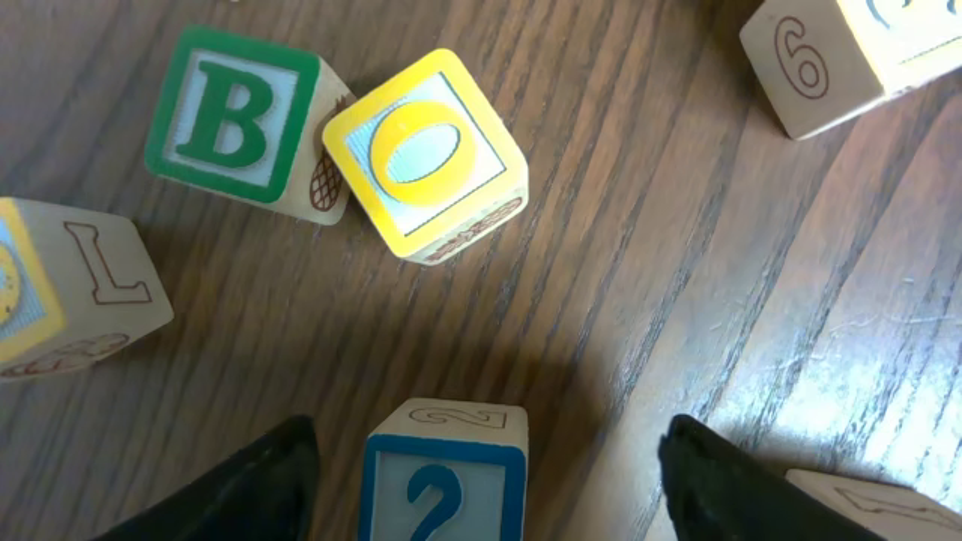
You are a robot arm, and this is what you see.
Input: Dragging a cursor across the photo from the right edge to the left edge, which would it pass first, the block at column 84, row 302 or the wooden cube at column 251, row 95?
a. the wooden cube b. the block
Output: a
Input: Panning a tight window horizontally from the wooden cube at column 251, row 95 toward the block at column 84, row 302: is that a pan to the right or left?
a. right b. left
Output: b
